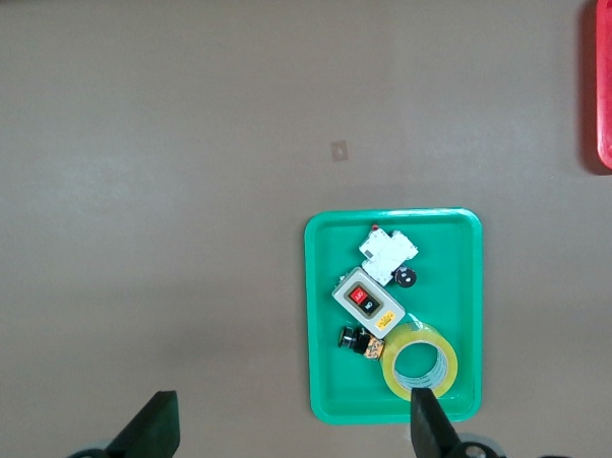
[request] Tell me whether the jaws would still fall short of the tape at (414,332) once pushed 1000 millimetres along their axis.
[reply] No.
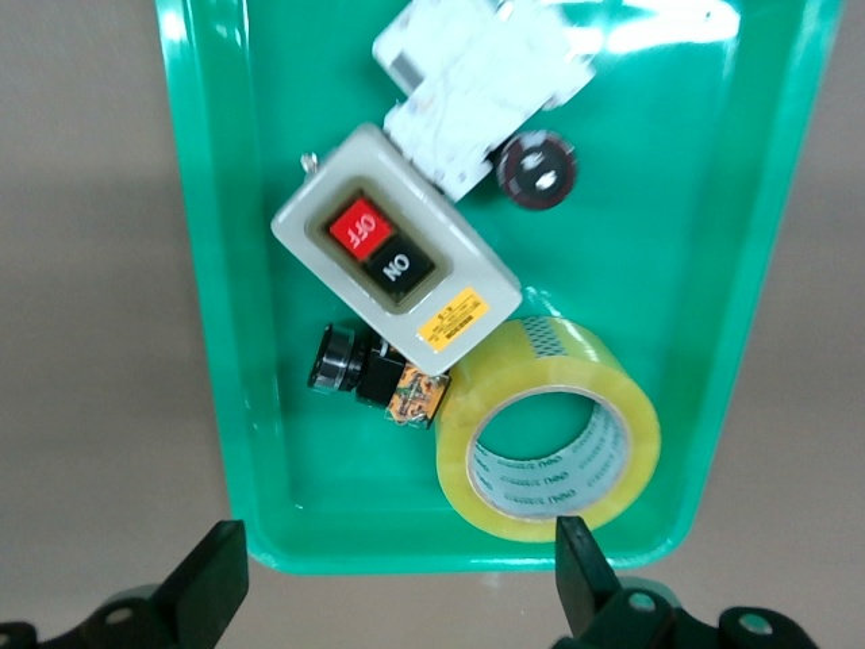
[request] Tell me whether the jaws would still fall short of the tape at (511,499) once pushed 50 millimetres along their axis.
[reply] Yes.
